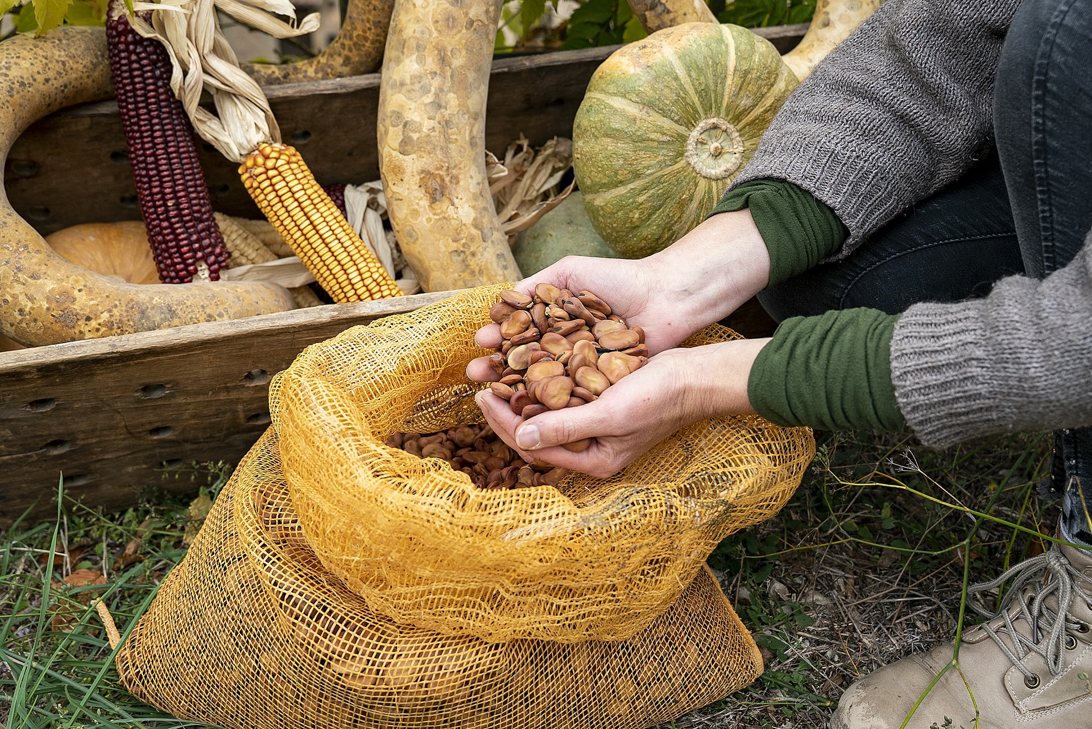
the dried corn cob at x=163, y=157 length	22.6 cm
breadth of the dried corn cob at x=163, y=157	5.3 cm
depth at the dried corn cob at x=163, y=157	88.2 cm
